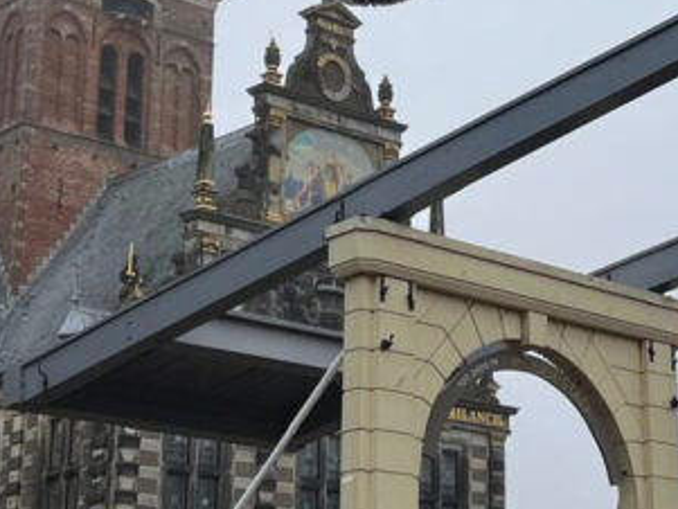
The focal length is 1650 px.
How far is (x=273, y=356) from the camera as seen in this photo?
1377 cm

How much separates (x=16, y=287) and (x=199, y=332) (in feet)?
92.3

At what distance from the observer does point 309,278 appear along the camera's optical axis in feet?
107

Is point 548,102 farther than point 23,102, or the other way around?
point 23,102

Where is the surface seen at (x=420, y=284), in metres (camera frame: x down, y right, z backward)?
(0.21, 0.55, -11.25)

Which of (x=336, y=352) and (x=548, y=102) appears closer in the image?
(x=548, y=102)

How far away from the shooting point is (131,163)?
1761 inches

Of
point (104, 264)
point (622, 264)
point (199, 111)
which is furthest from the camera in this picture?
point (199, 111)

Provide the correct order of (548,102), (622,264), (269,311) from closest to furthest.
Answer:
(548,102) < (622,264) < (269,311)

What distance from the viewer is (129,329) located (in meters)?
12.9

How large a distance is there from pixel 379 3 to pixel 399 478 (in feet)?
11.3

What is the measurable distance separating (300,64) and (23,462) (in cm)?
963

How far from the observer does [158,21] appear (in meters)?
46.4

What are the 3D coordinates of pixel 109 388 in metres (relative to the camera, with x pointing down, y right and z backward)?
(1.13, -1.94, -14.29)

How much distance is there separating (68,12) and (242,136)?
9.98 m

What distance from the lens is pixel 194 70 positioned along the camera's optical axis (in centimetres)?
4685

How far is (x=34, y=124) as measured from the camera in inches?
1683

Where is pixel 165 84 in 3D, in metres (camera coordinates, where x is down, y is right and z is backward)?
(-4.75, -4.81, -46.44)

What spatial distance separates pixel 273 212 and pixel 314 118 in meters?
2.35

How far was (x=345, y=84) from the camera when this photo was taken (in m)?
34.7

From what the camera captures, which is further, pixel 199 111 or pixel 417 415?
pixel 199 111

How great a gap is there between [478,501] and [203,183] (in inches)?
355

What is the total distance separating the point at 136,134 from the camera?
45392mm
